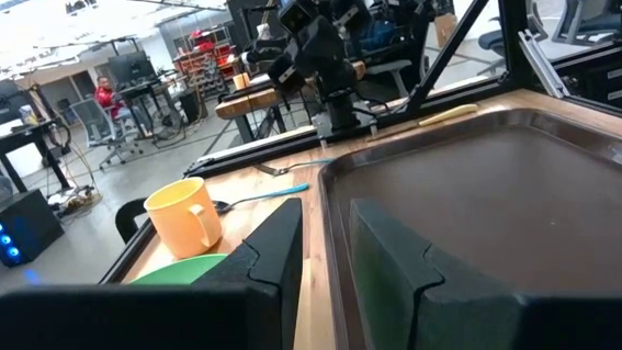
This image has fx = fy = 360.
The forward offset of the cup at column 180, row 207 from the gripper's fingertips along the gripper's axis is 32.2cm.
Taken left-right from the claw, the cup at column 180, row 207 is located 16.8cm left.
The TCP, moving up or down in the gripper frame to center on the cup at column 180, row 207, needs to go 17.0cm down.
